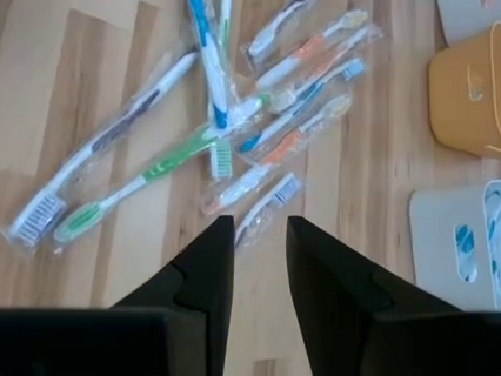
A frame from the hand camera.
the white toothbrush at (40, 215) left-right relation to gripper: left
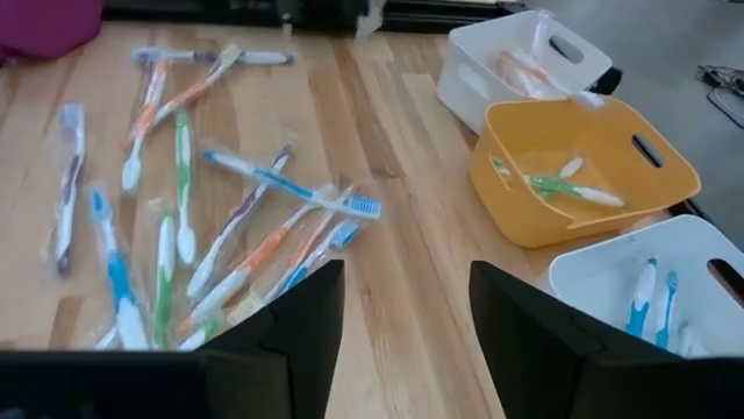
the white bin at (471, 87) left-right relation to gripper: right
